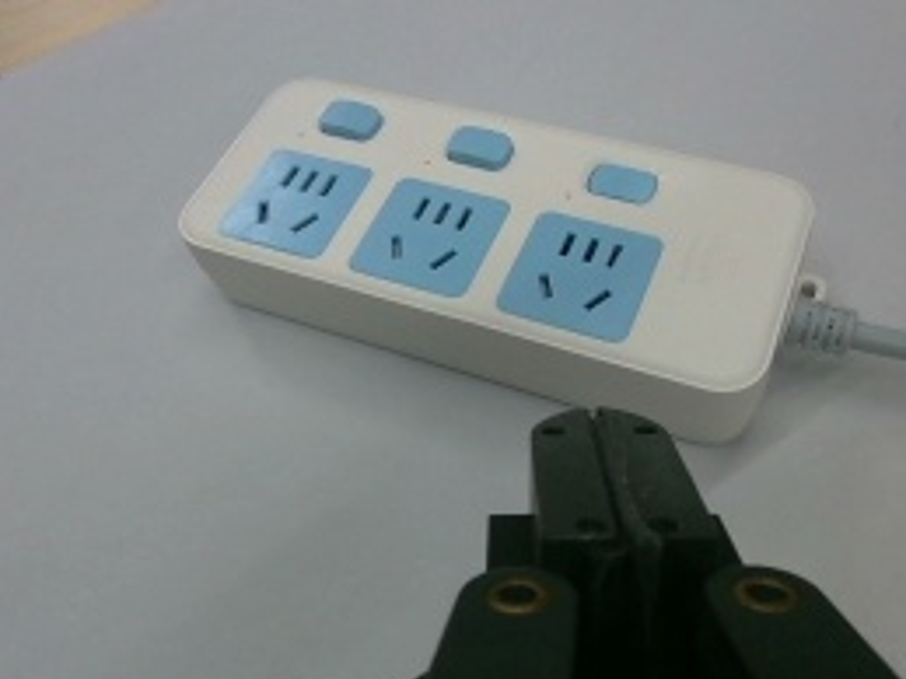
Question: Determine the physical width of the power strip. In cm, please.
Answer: roughly 7.4 centimeters

